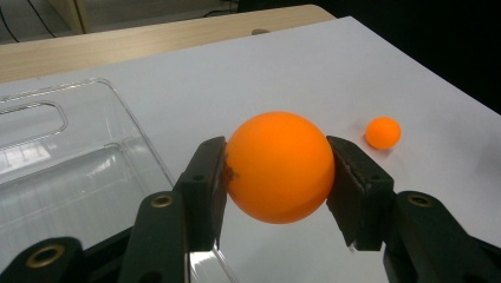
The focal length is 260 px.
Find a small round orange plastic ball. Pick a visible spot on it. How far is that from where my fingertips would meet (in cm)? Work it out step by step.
Where the fingertips would meet: at (272, 158), depth ≈ 11.4 cm
Small round orange plastic ball: at (383, 132), depth ≈ 30.5 cm
Ahead = object depth - fingertip depth = 30.5 - 11.4 = 19.1 cm
Right of the fingertips ≈ 14.9 cm
Down from the fingertips ≈ -1.8 cm
Total distance = sqrt(ahead^2 + right^2 + down^2) = sqrt(19.1^2 + 14.9^2 + (-1.8)^2) = 24.3 cm
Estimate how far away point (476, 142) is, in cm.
39.4
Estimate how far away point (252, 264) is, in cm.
20.7
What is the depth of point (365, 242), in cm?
7.0
